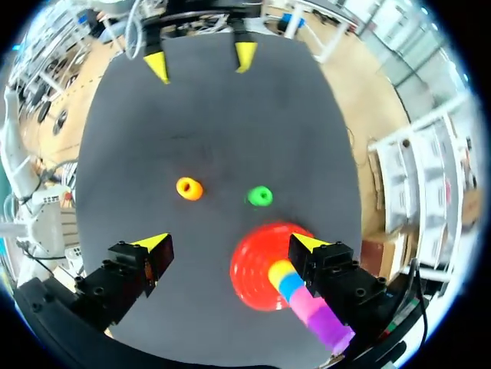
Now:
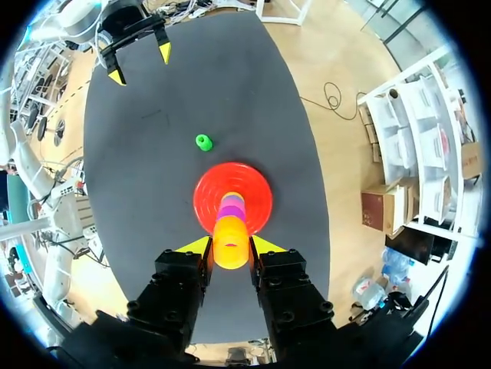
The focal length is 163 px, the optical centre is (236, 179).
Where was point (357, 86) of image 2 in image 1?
[369, 132]
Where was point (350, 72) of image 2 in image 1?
[364, 118]
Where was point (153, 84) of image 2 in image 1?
[189, 98]
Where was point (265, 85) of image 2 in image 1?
[325, 135]
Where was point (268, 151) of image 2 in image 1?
[321, 214]
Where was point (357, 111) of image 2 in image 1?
[367, 157]
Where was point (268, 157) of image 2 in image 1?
[321, 221]
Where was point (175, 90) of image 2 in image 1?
[219, 113]
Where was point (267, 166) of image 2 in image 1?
[318, 230]
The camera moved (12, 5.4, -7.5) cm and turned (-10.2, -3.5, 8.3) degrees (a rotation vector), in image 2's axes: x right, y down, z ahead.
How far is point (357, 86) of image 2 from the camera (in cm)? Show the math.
Match in image 1: (369, 132)
Lens distortion: too large to triangulate
Estimated depth ≈ 102.1 cm
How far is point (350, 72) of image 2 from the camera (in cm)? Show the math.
Match in image 1: (364, 118)
Lens distortion: too large to triangulate
Estimated depth ≈ 102.0 cm
